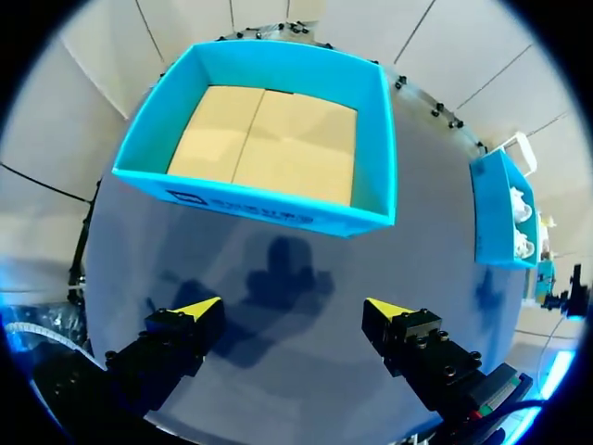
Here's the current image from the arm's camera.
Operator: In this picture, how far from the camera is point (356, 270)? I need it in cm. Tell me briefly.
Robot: Point (356, 270) appears at a camera distance of 32.8 centimeters.
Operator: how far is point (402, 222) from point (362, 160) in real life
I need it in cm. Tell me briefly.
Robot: A string stretched from point (362, 160) to point (402, 222) would measure 15.0 centimeters.
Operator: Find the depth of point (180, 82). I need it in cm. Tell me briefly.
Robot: From where the picture was taken, point (180, 82) is about 23.8 centimeters away.
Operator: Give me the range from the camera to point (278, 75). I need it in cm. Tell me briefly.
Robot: The z-distance from the camera to point (278, 75) is 31.3 centimeters.
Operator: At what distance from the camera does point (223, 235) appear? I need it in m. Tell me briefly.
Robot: Measured from the camera, point (223, 235) is 0.316 meters away.
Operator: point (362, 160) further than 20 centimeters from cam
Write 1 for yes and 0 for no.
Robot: 1
